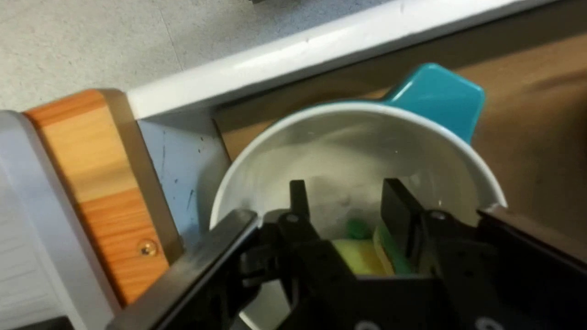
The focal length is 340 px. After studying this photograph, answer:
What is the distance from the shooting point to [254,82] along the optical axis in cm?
12.1

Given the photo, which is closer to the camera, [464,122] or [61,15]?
[464,122]

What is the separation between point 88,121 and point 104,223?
3.9 centimetres

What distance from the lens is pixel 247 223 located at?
0.385 feet

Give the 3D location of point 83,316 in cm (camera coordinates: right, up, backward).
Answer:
(-7.6, -5.5, -12.3)

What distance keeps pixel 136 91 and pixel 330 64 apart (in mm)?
77

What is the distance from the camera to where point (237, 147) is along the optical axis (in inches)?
7.99

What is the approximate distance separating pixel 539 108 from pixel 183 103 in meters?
0.176

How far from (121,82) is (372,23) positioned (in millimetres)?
764

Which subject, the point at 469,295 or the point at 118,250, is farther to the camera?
the point at 118,250

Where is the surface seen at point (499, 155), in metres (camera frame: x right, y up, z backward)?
(0.113, 0.005, -0.183)

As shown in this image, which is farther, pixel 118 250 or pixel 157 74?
pixel 157 74

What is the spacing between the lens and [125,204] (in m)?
0.127

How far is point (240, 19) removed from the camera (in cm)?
67.0

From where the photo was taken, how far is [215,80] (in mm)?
123

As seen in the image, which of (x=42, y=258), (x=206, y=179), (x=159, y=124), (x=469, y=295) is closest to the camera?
(x=469, y=295)

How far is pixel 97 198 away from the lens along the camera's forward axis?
5.05 inches

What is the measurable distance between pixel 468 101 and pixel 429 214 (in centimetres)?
4.8

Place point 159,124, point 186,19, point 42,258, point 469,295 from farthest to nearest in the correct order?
point 186,19, point 159,124, point 42,258, point 469,295

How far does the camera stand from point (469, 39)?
171 millimetres

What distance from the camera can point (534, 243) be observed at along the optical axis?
10.0cm

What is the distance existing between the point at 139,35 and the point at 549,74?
2.441ft

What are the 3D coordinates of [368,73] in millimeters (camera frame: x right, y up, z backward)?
(41, 49, -181)
